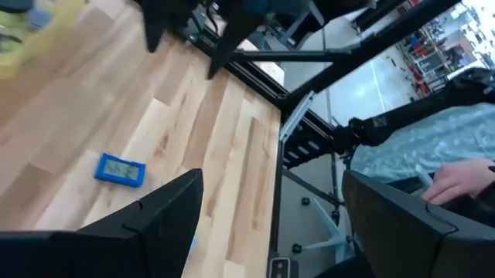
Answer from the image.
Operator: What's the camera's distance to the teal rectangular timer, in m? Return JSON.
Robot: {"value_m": 0.355}
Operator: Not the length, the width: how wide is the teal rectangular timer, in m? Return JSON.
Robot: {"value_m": 0.035}
